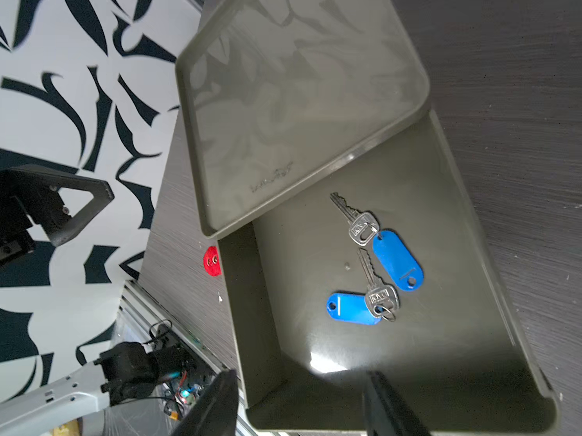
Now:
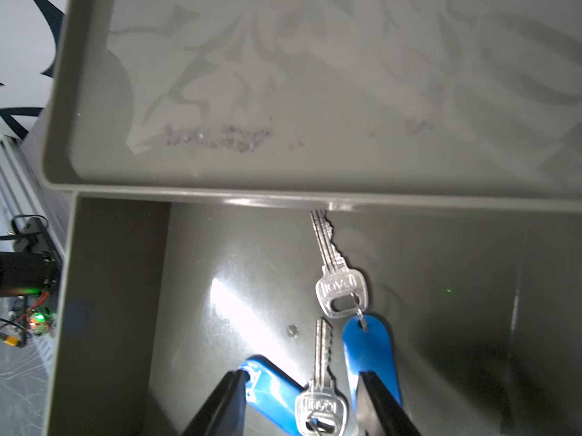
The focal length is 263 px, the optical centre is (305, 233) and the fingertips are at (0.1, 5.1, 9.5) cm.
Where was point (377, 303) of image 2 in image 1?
[383, 223]
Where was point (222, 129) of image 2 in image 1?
[273, 172]
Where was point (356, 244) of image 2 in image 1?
[359, 200]
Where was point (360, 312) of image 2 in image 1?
[376, 231]
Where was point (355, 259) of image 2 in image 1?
[362, 208]
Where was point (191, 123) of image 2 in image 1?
[258, 179]
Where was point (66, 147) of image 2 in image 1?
[207, 221]
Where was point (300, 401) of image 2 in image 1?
[367, 300]
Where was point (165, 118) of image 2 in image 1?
[246, 184]
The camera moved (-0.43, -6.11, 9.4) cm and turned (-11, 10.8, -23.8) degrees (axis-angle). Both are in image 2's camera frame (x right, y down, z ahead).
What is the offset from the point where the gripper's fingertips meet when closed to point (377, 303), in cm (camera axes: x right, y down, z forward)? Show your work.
In image 1: (383, 223)
Lens distortion: small
Corrected for the turn = (383, 223) rotated by (11, -10.8, 23.8) degrees = (341, 196)
Parallax in y = 196 - 303 = -107 px
Pixels from centre = 196 - 233 = -37 px
Depth = (focal length * move down - pixels from centre * move ahead) / parallax = (263 * (-6.11) - (-37) * 9.4) / (-107) = (-1606.93 - (-347.8)) / (-107) = -1259.13 / (-107) = 11.8 cm
Right of the camera = (x - centre x) * depth / focal length = (377 - 305) * 11.8 / 263 = 3.2 cm
Down from the camera = (y - centre y) * depth / focal length = (303 - 233) * 11.8 / 263 = 3.1 cm
Offset = (right, down, depth) - fingertips = (3.2, 3.1, 11.8) - (0.1, 5.1, 9.5) = (3.1, -2.0, 2.3) cm
Between the fingers? no
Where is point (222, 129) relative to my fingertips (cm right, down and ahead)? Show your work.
In image 1: (273, 172)
Lens distortion: small, but non-square pixels can throw off triangulation
Depth ~ 9.3 cm
Right of the camera ~ -2.9 cm
Down from the camera ~ -3.5 cm
Offset = (right, down, depth) - fingertips = (-2.9, -3.5, 9.3) - (0.1, 5.1, 9.5) = (-3.0, -8.6, -0.2) cm
Between the fingers? no
